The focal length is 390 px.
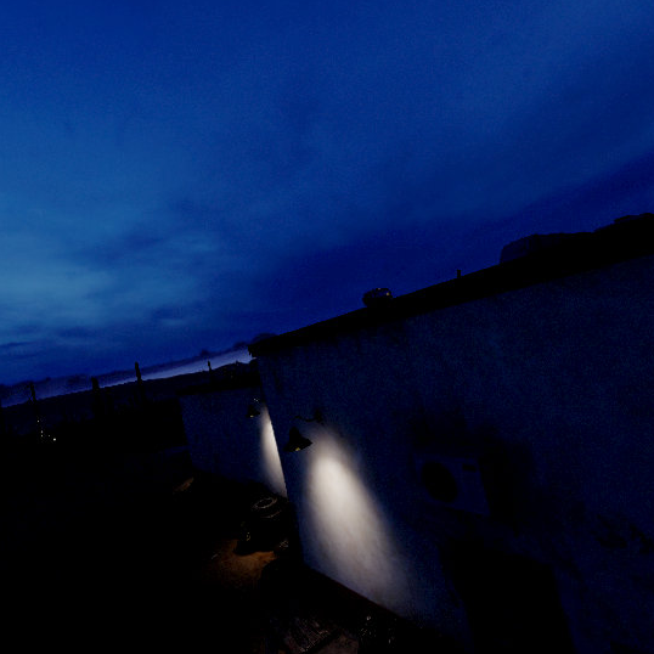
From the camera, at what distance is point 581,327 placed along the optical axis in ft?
10.8

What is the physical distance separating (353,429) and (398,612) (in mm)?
2586

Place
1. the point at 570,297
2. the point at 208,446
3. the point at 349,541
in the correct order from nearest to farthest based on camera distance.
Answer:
the point at 570,297, the point at 349,541, the point at 208,446

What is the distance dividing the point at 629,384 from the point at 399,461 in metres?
2.76

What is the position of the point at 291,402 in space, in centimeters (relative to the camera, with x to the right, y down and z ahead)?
(-65, 135, 691)

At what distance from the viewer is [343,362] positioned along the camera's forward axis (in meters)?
5.65

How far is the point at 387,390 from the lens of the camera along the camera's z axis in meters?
5.07

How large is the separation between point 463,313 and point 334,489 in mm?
3767

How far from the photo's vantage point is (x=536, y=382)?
364cm

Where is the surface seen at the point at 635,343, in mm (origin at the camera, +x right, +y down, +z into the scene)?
(2308, 124, 3043)

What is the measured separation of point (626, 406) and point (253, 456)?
1066 cm

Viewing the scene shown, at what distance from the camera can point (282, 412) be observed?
7.18m

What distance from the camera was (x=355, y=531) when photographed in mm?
6070

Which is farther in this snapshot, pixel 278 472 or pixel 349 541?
pixel 278 472

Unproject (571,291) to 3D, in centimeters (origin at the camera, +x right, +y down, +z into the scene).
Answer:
(201, -29, 330)

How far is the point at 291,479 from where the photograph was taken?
7.34 m

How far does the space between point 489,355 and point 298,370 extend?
11.1 feet

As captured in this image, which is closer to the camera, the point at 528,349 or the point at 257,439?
the point at 528,349

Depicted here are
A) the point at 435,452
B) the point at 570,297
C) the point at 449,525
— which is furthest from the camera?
the point at 449,525

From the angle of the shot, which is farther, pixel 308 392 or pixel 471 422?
pixel 308 392

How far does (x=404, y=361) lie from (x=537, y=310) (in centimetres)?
166

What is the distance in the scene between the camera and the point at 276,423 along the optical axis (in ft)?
24.4

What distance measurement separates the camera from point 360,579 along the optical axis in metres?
6.17
